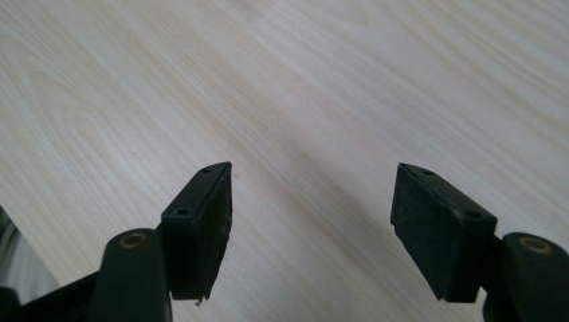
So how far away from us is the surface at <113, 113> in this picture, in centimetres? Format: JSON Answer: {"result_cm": 18}
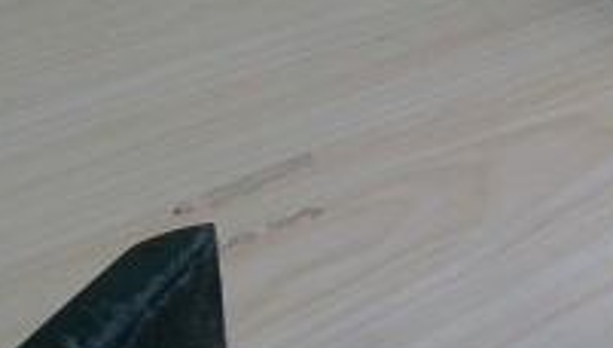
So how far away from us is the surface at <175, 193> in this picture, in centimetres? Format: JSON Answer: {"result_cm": 24}
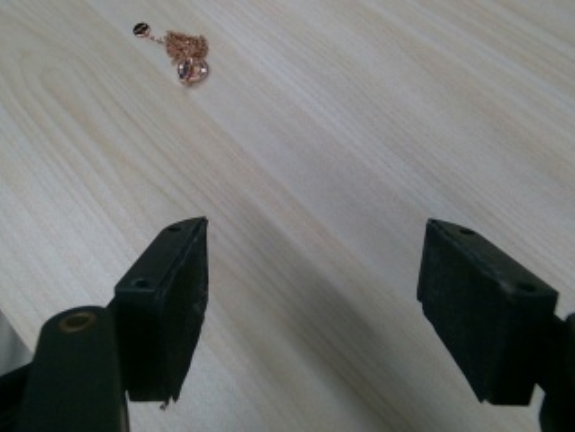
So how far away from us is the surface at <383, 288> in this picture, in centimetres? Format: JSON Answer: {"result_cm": 14}
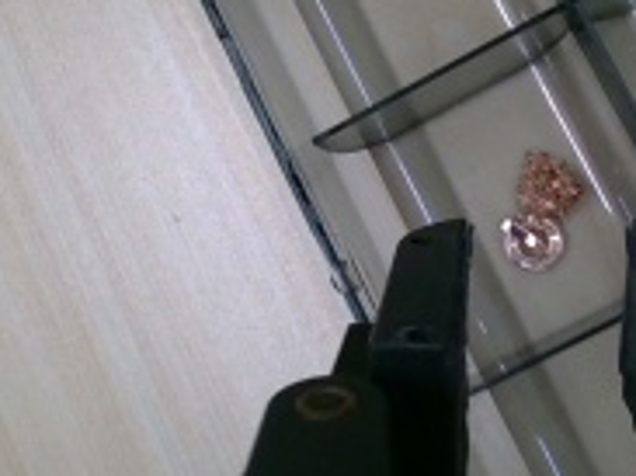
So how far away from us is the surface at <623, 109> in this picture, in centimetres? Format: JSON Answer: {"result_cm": 16}
